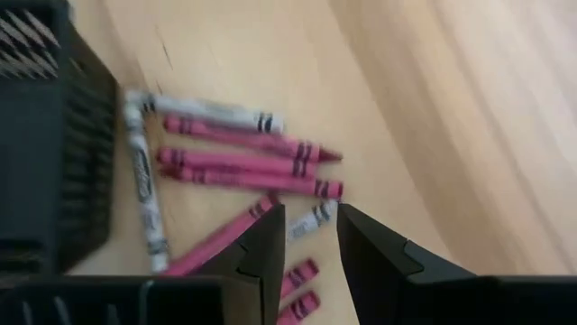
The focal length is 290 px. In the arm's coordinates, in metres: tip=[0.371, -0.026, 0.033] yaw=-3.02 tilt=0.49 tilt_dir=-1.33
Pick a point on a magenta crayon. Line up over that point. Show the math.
Magenta crayon: pixel (275, 143)
Where the gripper would land: (314, 211)
Gap right in the image ≈ -0.019 m
Gap up in the image ≈ 0.034 m
Image right, in the arm's axes = (cos(yaw), sin(yaw)) = (cos(-3.02), sin(-3.02)) = (-0.993, -0.121)
Image up, in the arm's axes = (-sin(yaw), cos(yaw)) = (0.121, -0.993)
Move = gap right * image right + gap up * image up = -0.019 * (-0.993, -0.121) + 0.034 * (0.121, -0.993) = (0.023, -0.031) m
Goal = tip + move = (0.371, -0.026) + (0.023, -0.031) = (0.394, -0.057) m
Length of the move = sqrt(0.023^2 + (-0.031)^2) = 0.039 m
Lined up before moving (within 0.02 m)? 0.039 >= 0.02, so no
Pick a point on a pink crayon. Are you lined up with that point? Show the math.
Pink crayon: pixel (177, 157)
Where the gripper would land: (314, 211)
Gap right in the image ≈ -0.069 m
Gap up in the image ≈ 0.027 m
Image right, in the arm's axes = (cos(yaw), sin(yaw)) = (cos(-3.02), sin(-3.02)) = (-0.993, -0.121)
Image up, in the arm's axes = (-sin(yaw), cos(yaw)) = (0.121, -0.993)
Move = gap right * image right + gap up * image up = -0.069 * (-0.993, -0.121) + 0.027 * (0.121, -0.993) = (0.072, -0.018) m
Goal = tip + move = (0.371, -0.026) + (0.072, -0.018) = (0.443, -0.044) m
Length of the move = sqrt(0.072^2 + (-0.018)^2) = 0.074 m
Lined up (within 0.02 m)? 0.074 >= 0.02, so no
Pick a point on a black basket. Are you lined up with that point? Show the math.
Black basket: pixel (59, 85)
Where the gripper would land: (314, 211)
Gap right in the image ≈ -0.092 m
Gap up in the image ≈ 0.046 m
Image right, in the arm's axes = (cos(yaw), sin(yaw)) = (cos(-3.02), sin(-3.02)) = (-0.993, -0.121)
Image up, in the arm's axes = (-sin(yaw), cos(yaw)) = (0.121, -0.993)
Move = gap right * image right + gap up * image up = -0.092 * (-0.993, -0.121) + 0.046 * (0.121, -0.993) = (0.097, -0.035) m
Goal = tip + move = (0.371, -0.026) + (0.097, -0.035) = (0.468, -0.061) m
Length of the move = sqrt(0.097^2 + (-0.035)^2) = 0.103 m
Lined up (within 0.02 m)? 0.103 >= 0.02, so no
